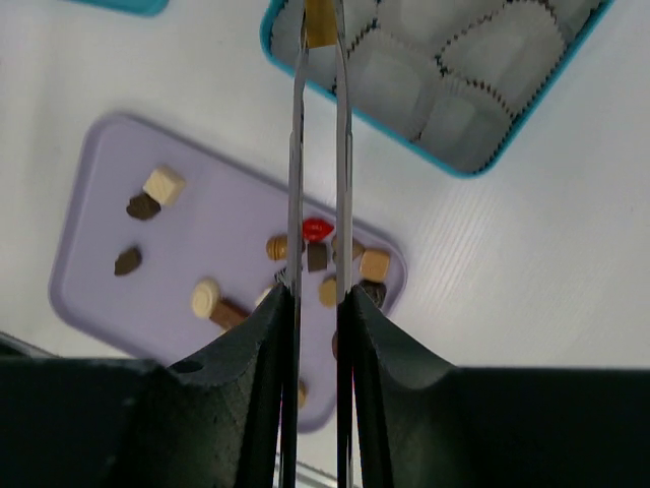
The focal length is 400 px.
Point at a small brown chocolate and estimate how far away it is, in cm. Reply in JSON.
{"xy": [129, 259], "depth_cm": 36.4}
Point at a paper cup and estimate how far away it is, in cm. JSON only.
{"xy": [513, 50], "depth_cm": 28.9}
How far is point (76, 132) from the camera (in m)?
0.35
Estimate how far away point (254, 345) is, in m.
0.09
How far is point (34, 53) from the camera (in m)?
0.34
